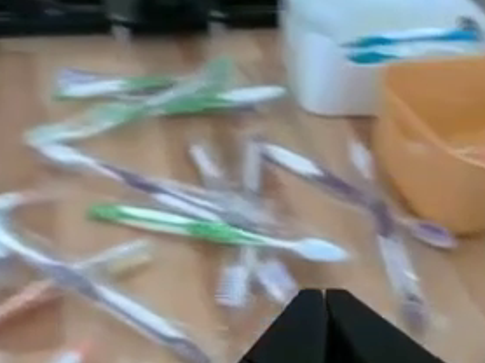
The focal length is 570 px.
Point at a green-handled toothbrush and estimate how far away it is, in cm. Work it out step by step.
Pixel: (168, 222)
Edge pixels: (89, 208), (348, 255)
Span in the image = √((348 − 89)² + (255 − 208)²) = 263 px
Physical span ≈ 18.7 cm
Depth = focal length × physical span / span in the image = 570 × 18.7 / 263 = 40.5 cm
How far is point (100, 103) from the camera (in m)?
0.513
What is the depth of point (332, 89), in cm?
52.2
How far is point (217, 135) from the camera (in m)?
0.496
